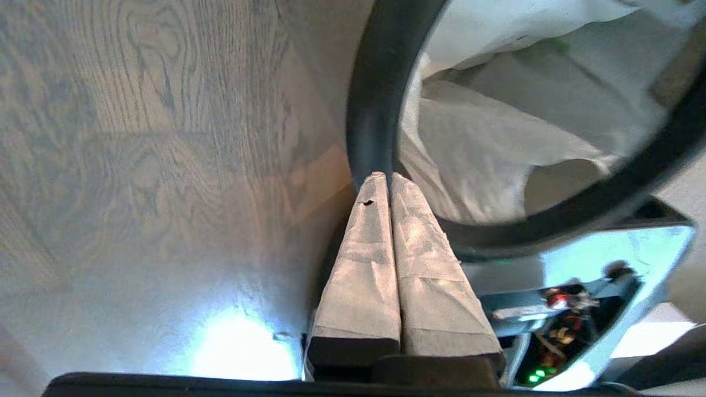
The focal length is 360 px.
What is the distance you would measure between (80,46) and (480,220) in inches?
17.75

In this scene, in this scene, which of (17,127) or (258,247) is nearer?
(17,127)

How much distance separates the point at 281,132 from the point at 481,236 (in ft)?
1.182

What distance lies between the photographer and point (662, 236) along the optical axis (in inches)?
15.91

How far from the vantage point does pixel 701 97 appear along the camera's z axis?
185 mm

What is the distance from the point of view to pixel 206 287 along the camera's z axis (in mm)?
683

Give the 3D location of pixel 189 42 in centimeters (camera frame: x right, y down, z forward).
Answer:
(-18.7, -18.8, 41.1)

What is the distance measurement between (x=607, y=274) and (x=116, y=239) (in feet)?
2.298

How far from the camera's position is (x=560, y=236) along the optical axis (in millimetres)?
218

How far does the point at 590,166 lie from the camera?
21.8cm

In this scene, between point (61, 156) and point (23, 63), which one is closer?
point (23, 63)

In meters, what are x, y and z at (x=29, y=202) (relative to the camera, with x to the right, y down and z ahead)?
(-0.446, -0.004, 0.496)

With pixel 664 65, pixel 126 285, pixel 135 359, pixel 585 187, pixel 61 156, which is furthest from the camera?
pixel 135 359

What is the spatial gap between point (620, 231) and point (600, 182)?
0.706ft

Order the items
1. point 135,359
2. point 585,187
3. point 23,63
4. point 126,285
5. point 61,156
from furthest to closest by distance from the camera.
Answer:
1. point 135,359
2. point 126,285
3. point 61,156
4. point 23,63
5. point 585,187

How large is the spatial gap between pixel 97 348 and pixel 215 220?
17.30 inches

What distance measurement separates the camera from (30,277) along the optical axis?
0.585m

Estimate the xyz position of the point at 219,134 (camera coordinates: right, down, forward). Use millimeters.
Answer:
(-180, -97, 490)

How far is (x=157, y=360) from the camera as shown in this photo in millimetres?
818

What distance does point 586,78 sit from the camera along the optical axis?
219 millimetres

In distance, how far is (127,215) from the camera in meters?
0.541

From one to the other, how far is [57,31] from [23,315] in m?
0.531

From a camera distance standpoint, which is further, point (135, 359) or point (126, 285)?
point (135, 359)
